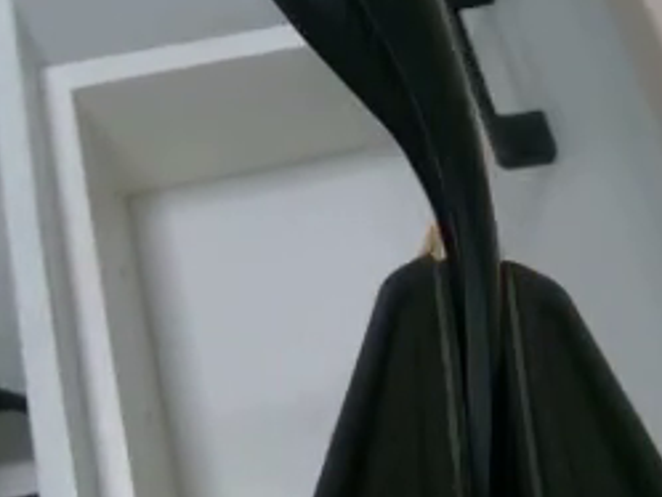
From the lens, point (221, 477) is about 59.3 centimetres away.
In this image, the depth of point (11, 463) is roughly 75.6 centimetres.
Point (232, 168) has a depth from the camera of 67.1 centimetres.
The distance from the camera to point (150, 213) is 67.3 centimetres.
